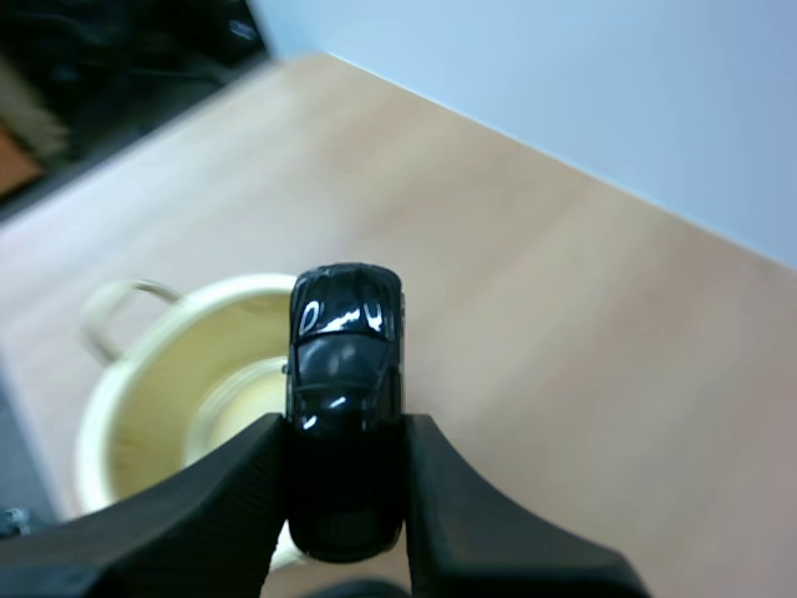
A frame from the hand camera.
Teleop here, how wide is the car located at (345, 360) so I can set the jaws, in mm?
28 mm
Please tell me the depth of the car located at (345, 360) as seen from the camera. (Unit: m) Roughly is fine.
0.11 m
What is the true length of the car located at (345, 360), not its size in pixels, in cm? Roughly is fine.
7 cm
